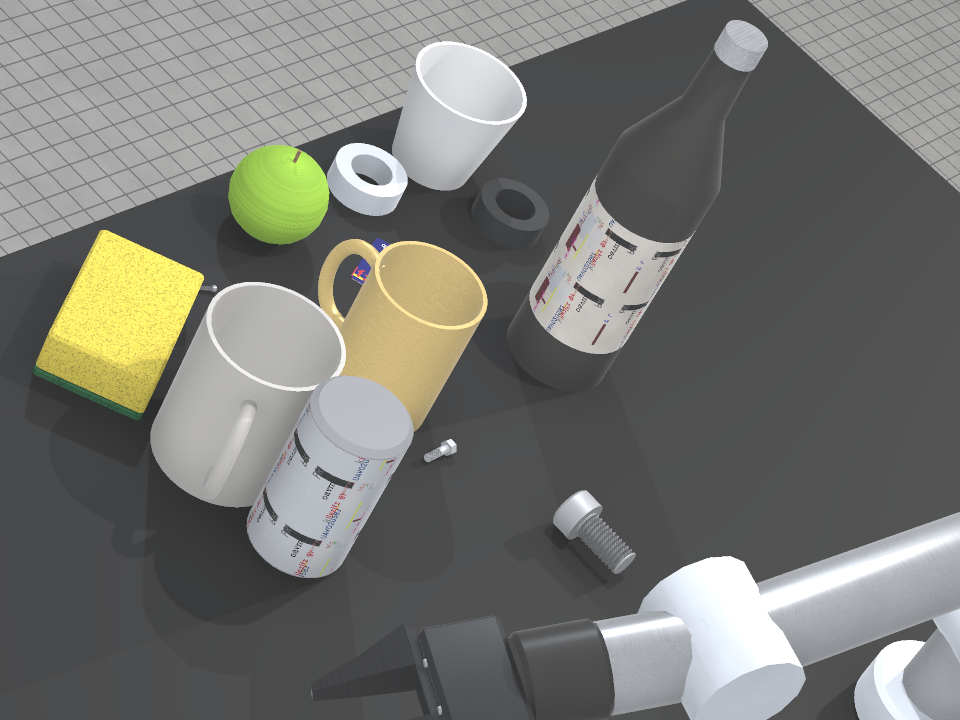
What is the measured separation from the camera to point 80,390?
5.597ft

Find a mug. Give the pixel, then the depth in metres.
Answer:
(397, 334), 1.731 metres

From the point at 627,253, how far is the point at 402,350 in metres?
0.177

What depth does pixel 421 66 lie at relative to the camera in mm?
1979

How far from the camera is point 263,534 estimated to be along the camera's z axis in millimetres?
1664

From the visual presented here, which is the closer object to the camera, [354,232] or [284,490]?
[284,490]

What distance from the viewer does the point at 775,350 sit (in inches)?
79.82

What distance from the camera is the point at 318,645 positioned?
1.645m

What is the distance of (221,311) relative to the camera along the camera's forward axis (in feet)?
5.508

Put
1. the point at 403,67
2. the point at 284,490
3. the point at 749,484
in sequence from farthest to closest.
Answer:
1. the point at 403,67
2. the point at 749,484
3. the point at 284,490

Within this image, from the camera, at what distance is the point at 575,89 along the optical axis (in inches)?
84.93

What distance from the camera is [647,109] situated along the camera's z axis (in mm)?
2178

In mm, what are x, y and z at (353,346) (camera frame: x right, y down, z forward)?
(-82, -9, 1759)

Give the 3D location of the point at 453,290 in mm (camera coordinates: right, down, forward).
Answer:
(-17, -46, 1790)

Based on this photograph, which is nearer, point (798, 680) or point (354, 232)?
point (798, 680)

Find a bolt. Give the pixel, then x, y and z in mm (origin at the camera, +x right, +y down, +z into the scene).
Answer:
(442,450), at (-25, 60, 1797)

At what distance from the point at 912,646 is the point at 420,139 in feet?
1.664

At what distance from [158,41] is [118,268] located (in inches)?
56.42

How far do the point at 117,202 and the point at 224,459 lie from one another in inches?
52.91
